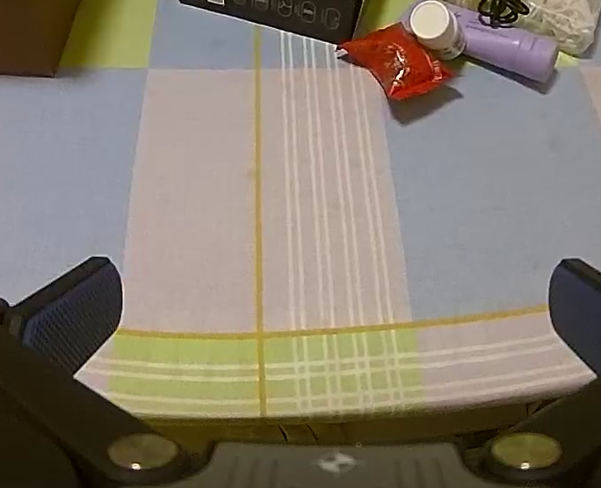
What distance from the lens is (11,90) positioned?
380mm

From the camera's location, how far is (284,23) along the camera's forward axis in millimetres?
414

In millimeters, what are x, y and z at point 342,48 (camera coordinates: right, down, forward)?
(26, -123, 399)

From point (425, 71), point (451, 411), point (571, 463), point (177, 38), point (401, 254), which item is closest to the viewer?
point (571, 463)

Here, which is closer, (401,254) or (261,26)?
(401,254)

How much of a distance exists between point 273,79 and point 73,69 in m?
0.130

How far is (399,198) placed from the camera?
0.363m

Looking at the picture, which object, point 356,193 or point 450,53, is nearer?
point 356,193

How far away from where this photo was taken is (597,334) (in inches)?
4.45

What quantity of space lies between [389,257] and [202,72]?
0.547ft

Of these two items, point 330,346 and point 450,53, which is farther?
point 450,53

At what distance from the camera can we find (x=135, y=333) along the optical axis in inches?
12.51

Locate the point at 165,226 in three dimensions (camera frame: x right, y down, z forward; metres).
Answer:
(-0.072, -0.008, 0.345)

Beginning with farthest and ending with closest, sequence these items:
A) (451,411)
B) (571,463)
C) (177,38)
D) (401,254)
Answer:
1. (177,38)
2. (401,254)
3. (451,411)
4. (571,463)

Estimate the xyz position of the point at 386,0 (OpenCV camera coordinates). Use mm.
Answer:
(61, -173, 441)

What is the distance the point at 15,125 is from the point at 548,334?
328mm

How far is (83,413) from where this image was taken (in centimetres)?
7.3

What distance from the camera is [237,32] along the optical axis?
1.365 ft

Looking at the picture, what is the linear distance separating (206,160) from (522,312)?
19.3 cm

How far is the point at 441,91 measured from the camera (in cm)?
40.1

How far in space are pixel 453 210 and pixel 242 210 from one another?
11.7 centimetres

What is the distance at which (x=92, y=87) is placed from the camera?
0.386 meters

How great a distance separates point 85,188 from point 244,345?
0.413 feet
